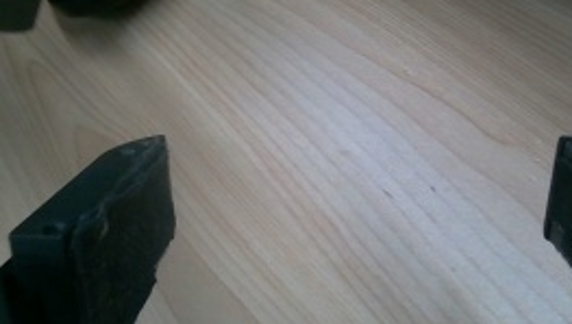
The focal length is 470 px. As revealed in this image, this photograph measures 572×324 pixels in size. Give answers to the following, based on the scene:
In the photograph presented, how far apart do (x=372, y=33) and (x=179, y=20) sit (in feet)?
0.336

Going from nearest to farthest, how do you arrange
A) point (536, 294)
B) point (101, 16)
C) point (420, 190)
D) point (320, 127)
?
point (536, 294) < point (420, 190) < point (320, 127) < point (101, 16)

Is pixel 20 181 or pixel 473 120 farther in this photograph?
pixel 20 181

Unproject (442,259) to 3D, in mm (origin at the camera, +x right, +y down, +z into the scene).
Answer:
(57, 35, 170)

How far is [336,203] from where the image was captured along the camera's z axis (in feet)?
0.617

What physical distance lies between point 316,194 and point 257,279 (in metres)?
0.040

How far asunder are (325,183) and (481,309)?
0.074m

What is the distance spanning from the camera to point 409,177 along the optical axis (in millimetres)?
185

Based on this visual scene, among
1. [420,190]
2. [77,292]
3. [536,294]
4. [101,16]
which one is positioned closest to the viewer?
[77,292]

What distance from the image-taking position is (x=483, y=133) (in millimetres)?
185

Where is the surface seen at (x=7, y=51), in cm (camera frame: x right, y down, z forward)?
(-15.3, -6.2, 26.9)

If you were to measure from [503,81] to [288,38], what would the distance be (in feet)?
0.331

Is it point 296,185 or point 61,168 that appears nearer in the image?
point 296,185

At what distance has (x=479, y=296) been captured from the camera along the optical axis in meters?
0.162

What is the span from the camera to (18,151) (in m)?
0.237

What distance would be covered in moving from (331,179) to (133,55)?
126 mm

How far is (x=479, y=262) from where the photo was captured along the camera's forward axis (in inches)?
6.55

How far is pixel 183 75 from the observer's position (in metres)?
0.233

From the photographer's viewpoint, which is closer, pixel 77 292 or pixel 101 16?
pixel 77 292

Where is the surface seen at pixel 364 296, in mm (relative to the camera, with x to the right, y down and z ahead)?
(29, 48, 172)

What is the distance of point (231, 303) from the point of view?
7.18 inches

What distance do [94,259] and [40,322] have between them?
1.1 cm

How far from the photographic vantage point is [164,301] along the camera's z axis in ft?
0.620
